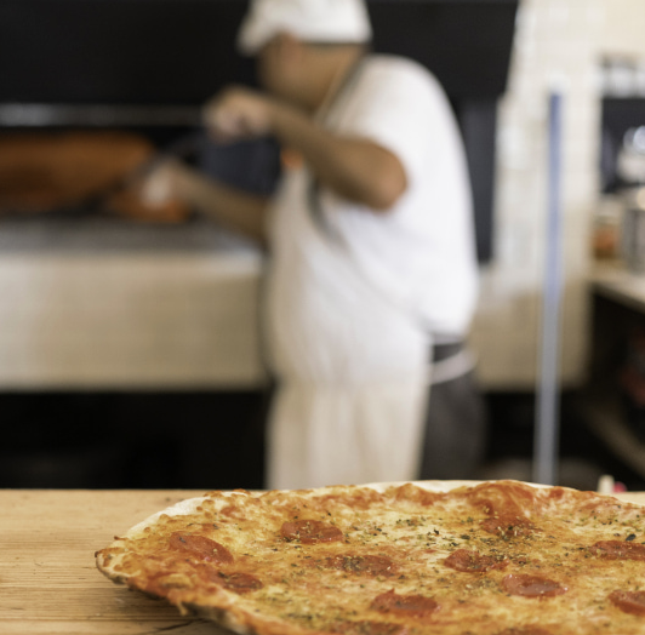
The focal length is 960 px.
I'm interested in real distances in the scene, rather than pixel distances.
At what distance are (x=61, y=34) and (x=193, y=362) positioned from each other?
927 mm

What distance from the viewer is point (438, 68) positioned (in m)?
2.47

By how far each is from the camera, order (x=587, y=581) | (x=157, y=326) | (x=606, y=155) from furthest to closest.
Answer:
(x=606, y=155) > (x=157, y=326) > (x=587, y=581)

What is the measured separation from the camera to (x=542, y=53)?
266 centimetres

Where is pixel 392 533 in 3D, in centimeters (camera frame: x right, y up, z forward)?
(6, -19, 83)

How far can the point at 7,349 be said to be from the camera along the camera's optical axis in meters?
2.62

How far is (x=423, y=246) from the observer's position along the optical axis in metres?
1.93

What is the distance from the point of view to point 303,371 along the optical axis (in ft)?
6.52

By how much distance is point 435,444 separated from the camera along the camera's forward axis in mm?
2021

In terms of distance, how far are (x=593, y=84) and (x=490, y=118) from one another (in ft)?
1.04

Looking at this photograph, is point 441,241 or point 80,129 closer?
point 441,241

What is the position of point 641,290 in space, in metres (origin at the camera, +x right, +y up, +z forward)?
(0.80, 0.07, 2.41)

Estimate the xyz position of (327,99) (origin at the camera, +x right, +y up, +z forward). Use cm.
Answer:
(1, 46, 205)

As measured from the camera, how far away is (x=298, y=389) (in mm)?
2027

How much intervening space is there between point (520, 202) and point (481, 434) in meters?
0.83

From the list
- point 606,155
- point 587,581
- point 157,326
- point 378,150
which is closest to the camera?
point 587,581

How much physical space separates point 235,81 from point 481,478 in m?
1.24

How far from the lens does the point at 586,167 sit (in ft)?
8.83

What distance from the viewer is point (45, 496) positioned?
3.23 feet

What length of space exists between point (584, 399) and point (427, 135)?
122 centimetres

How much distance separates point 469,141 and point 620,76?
1.87m

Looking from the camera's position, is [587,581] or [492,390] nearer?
[587,581]

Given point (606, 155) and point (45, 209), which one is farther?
point (606, 155)
